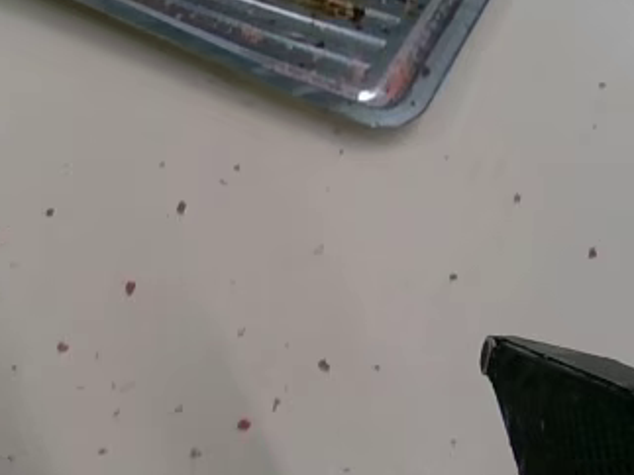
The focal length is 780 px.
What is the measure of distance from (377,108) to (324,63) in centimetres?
2.8

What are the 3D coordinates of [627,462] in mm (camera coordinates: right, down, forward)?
(29, 21, 77)

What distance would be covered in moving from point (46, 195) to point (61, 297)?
38mm

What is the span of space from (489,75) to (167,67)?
0.365ft

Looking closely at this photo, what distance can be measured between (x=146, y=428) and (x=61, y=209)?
78mm

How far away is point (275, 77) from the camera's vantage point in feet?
0.865

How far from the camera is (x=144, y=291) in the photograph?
220 mm

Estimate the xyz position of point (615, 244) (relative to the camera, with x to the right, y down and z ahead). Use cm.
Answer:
(8.7, 0.3, 24.7)

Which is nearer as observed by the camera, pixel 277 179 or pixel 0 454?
pixel 0 454

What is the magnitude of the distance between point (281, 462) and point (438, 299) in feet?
0.220

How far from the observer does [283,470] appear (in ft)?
0.636

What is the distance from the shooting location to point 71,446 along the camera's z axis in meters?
0.190

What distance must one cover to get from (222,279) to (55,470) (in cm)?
7.2

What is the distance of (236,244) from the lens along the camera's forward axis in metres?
0.233

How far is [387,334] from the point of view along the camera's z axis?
0.220 meters

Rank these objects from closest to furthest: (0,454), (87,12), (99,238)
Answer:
(0,454) < (99,238) < (87,12)

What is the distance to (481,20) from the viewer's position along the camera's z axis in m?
0.302

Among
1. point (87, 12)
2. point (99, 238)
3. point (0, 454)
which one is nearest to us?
point (0, 454)

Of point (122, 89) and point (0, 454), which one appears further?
point (122, 89)

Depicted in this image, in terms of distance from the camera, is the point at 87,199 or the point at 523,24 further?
the point at 523,24

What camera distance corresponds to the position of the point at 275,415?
202 millimetres

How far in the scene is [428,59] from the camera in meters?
0.272

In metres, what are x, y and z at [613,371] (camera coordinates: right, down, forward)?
(0.030, 0.014, 0.085)
